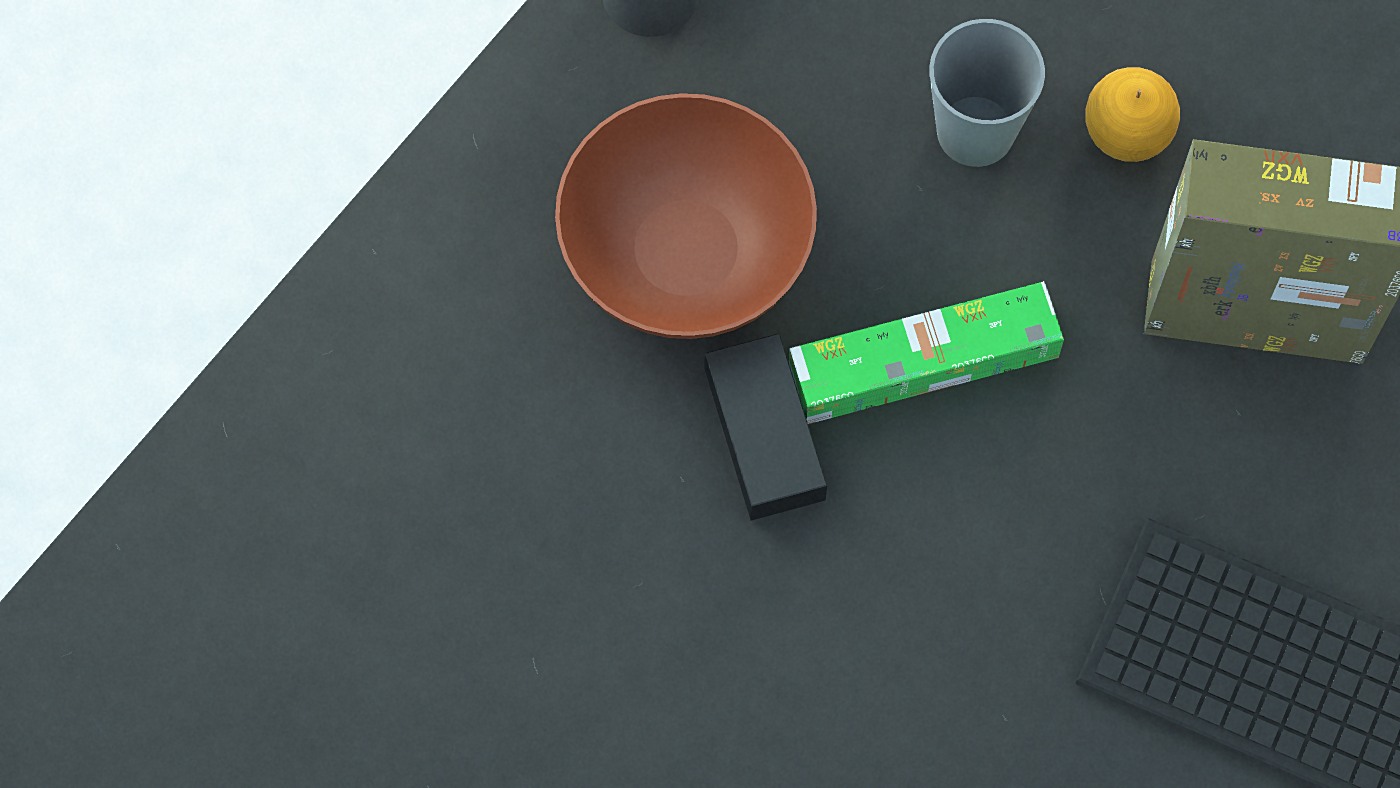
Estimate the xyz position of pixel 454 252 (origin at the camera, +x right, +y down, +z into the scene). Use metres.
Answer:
(-0.178, -0.103, 2.525)

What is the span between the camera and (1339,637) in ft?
7.928

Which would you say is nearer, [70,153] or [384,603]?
[384,603]

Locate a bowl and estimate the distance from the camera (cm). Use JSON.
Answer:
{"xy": [686, 215], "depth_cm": 253.1}

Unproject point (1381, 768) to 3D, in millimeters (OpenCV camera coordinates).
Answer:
(468, 257, 2385)

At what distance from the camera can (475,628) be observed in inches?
95.72

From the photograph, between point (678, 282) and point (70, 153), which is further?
point (70, 153)

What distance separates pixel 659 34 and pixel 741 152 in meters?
0.127

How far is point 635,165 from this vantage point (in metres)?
2.524

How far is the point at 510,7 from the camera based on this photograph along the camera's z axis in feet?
11.931

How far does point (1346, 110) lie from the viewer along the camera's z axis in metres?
2.565

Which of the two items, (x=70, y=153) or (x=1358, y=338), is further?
(x=70, y=153)

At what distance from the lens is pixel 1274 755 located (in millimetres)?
2388

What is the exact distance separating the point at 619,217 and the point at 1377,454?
0.569m

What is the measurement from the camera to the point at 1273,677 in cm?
240.7

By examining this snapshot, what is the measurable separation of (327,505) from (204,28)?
1.279 m

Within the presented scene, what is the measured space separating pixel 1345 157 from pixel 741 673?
59.2 cm

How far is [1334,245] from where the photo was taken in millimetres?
2304
